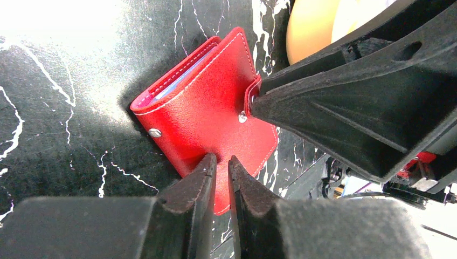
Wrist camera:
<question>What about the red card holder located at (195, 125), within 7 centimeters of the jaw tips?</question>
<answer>yep</answer>
